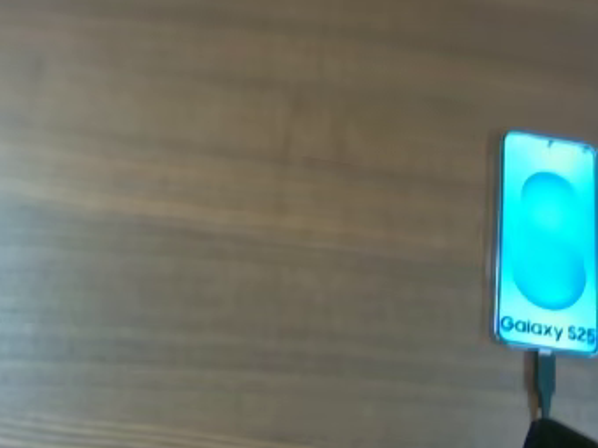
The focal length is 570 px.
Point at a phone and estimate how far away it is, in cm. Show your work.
Pixel: (549, 283)
Opposite edges: (547, 137), (547, 350)
Size in pixels = 350 - 137 = 213 px
True size ~ 14.7 cm
Distance from the camera = focal length * true size / size in pixels = 570 * 14.7 / 213 = 39.3 cm
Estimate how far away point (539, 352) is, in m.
0.36
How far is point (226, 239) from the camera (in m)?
0.36
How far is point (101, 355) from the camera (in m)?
0.33
